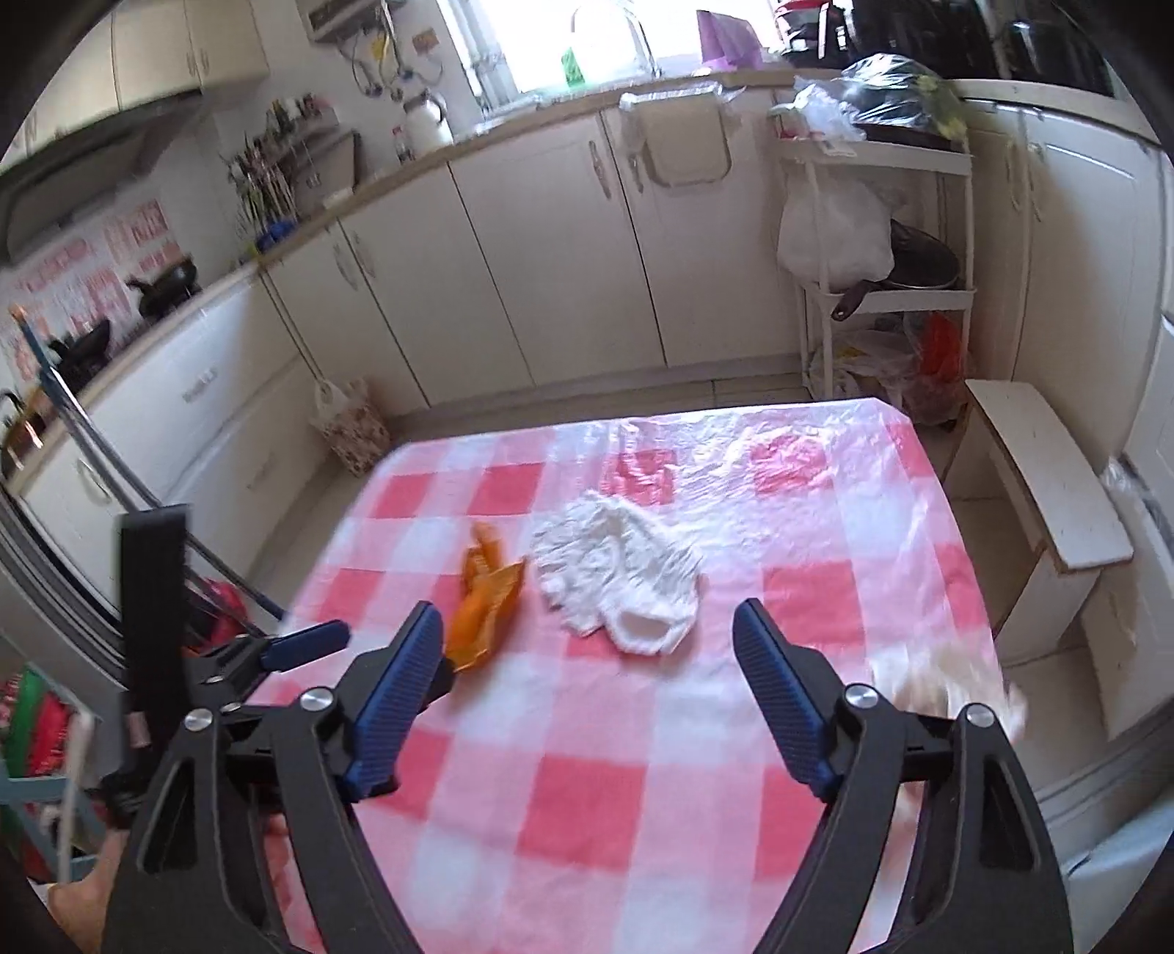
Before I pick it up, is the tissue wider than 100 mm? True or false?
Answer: False
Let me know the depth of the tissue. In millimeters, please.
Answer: 269 mm
